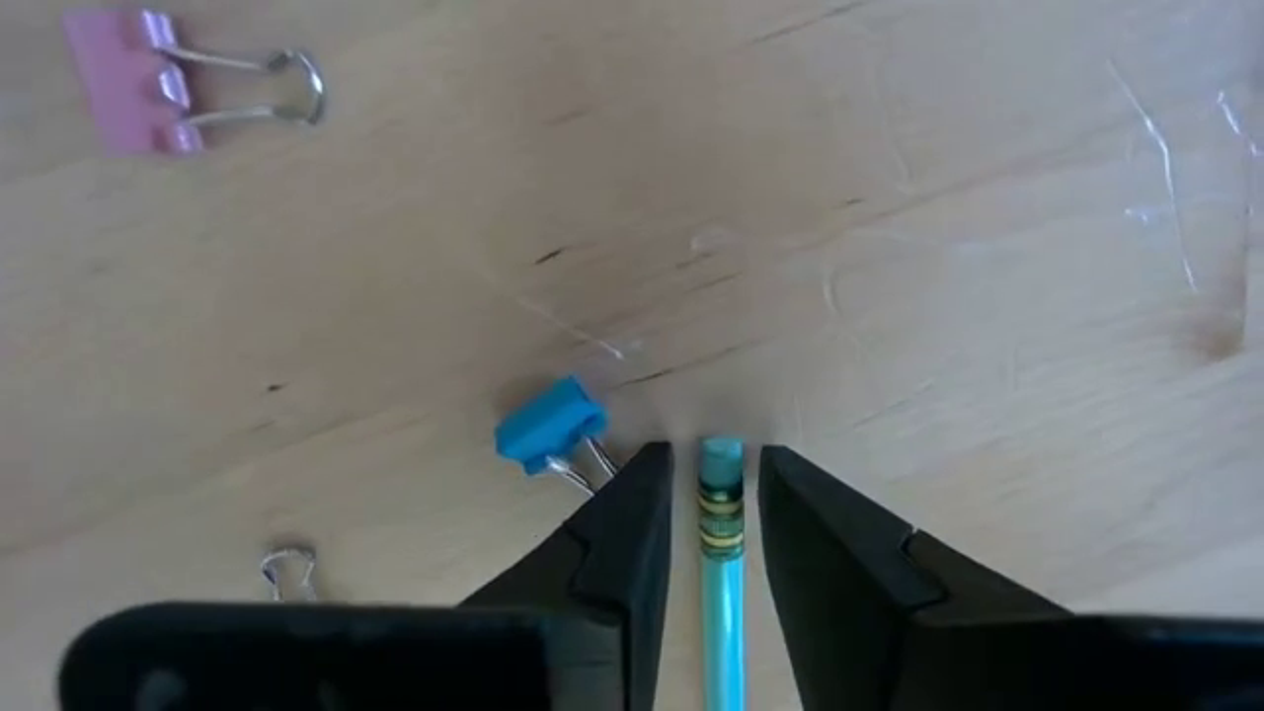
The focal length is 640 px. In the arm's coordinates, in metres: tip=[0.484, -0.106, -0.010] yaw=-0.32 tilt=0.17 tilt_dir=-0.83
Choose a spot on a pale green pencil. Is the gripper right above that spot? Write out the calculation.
Pale green pencil: pixel (719, 553)
Where the gripper would land: (697, 473)
Offset right in the image ≈ 0.001 m
Offset up in the image ≈ -0.008 m
Image right, in the arm's axes = (cos(yaw), sin(yaw)) = (cos(-0.32), sin(-0.32)) = (0.949, -0.315)
Image up, in the arm's axes = (-sin(yaw), cos(yaw)) = (0.315, 0.949)
Move = offset right × image right + offset up × image up = 0.001 × (0.949, -0.315) + (-0.008) × (0.315, 0.949) = (-0.002, -0.008) m
New position = tip + move = (0.484, -0.106) + (-0.002, -0.008) = (0.482, -0.114) m
Distance to move = √((-0.002)² + (-0.008)²) = 0.008 m
Lined up (within 0.02 m)? 0.008 < 0.02, so yes
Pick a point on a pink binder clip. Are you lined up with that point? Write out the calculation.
Pink binder clip: pixel (149, 76)
Where the gripper would land: (697, 473)
Offset right in the image ≈ -0.065 m
Offset up in the image ≈ 0.064 m
Image right, in the arm's axes = (cos(yaw), sin(yaw)) = (cos(-0.32), sin(-0.32)) = (0.949, -0.315)
Image up, in the arm's axes = (-sin(yaw), cos(yaw)) = (0.315, 0.949)
Move = offset right × image right + offset up × image up = -0.065 × (0.949, -0.315) + 0.064 × (0.315, 0.949) = (-0.042, 0.081) m
New position = tip + move = (0.484, -0.106) + (-0.042, 0.081) = (0.442, -0.025) m
Distance to move = √((-0.042)² + 0.081²) = 0.091 m
Lined up (within 0.02 m)? 0.091 ≥ 0.02, so no
